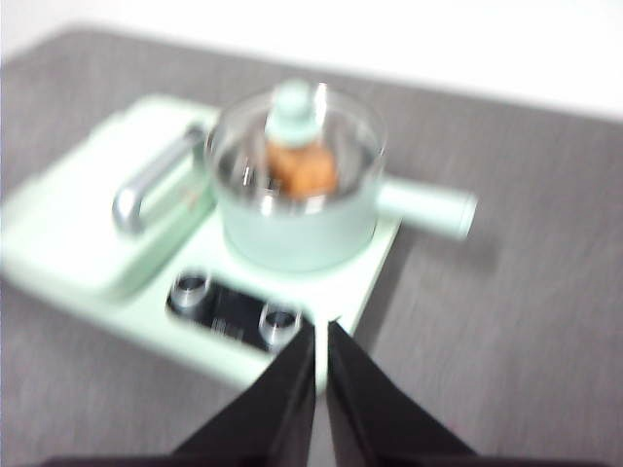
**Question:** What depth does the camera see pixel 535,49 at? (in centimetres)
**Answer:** About 63.4 centimetres.

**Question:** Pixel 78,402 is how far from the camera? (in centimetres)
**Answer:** 37.9 centimetres from the camera.

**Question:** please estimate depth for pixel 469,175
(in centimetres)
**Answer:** That's 57.0 centimetres.

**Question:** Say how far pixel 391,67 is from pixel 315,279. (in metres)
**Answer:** ~0.486 metres

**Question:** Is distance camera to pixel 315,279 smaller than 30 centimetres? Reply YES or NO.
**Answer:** NO.

